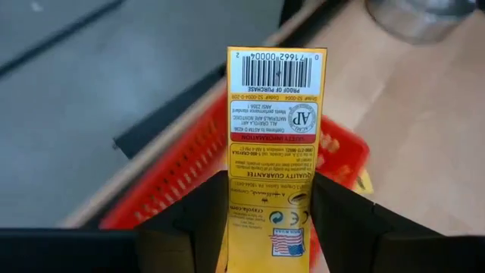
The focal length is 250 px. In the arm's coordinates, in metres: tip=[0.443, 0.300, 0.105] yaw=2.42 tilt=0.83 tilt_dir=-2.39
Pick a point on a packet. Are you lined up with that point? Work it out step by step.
Packet: pixel (276, 130)
Spot straight below the gripper: (267, 181)
Error right in the picture ≈ 0.000 m
Error up in the picture ≈ 0.012 m
Picture right, in the arm's axes = (cos(yaw), sin(yaw)) = (cos(2.42), sin(2.42)) = (-0.751, 0.661)
Picture up, in the arm's axes = (-sin(yaw), cos(yaw)) = (-0.661, -0.751)
Move = error right × picture right + error up × picture up = 0.000 × (-0.751, 0.661) + 0.012 × (-0.661, -0.751) = (-0.008, -0.009) m
New position = tip + move = (0.443, 0.300) + (-0.008, -0.009) = (0.435, 0.291) m
Distance to move = √((-0.008)² + (-0.009)²) = 0.012 m
Lined up (within 0.02 m)? 0.012 < 0.02, so yes
